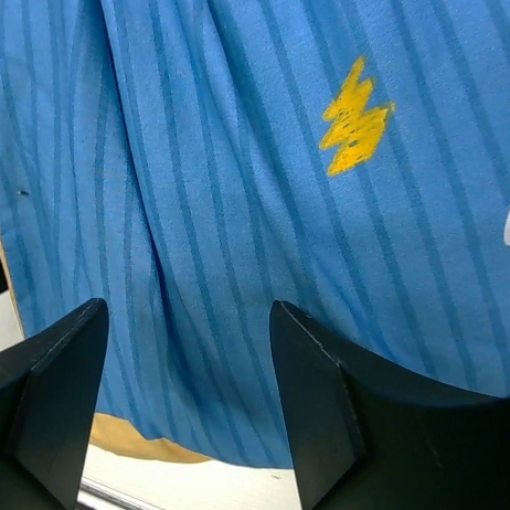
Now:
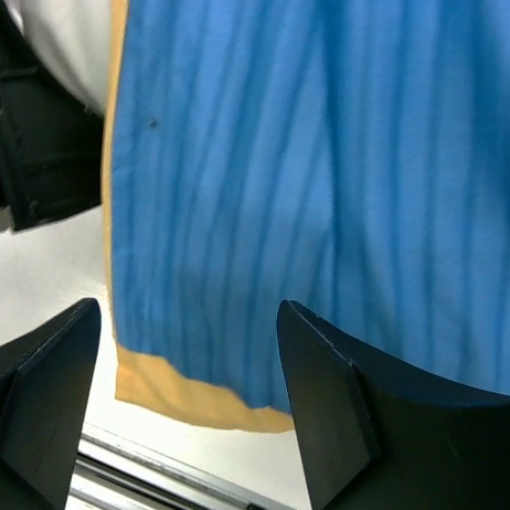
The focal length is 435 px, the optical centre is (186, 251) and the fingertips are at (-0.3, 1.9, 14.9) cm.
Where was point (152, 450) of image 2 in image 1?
[133, 498]
